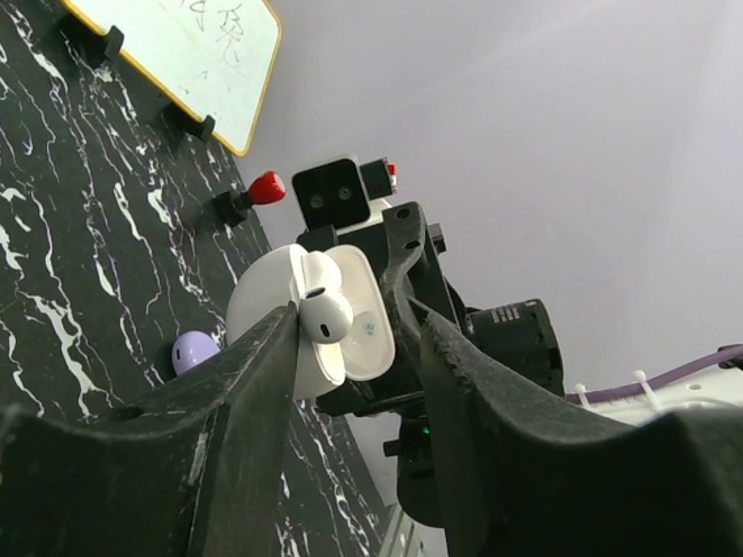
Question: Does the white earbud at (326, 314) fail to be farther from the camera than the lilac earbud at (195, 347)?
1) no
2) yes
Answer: 2)

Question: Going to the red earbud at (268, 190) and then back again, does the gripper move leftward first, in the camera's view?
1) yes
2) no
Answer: 1)

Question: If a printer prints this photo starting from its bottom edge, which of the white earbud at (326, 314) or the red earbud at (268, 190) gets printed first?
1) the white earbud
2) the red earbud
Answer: 1)

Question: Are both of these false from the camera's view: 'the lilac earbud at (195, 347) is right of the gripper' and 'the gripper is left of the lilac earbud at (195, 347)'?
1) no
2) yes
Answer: 2)

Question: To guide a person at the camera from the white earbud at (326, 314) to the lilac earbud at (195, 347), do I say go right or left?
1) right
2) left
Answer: 2)

